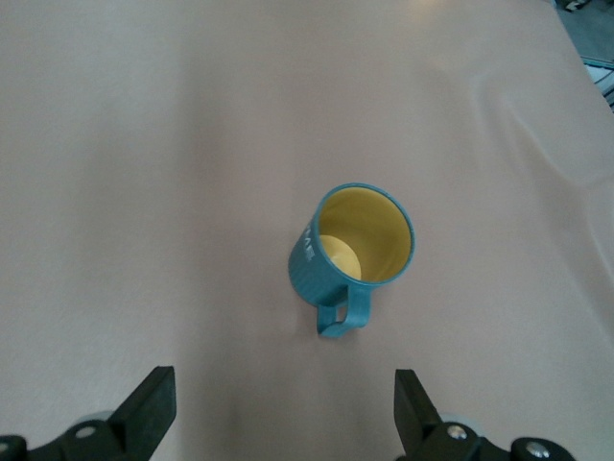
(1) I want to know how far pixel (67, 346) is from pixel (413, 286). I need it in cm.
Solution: ~30 centimeters.
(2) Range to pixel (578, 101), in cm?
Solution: ~63 centimeters.
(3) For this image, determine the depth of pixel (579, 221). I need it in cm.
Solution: ~50 centimeters.
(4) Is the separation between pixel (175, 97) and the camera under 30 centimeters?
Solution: Nope.
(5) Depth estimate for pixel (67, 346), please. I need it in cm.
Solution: ~27 centimeters.
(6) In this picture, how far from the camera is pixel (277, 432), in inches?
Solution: ~11 inches.
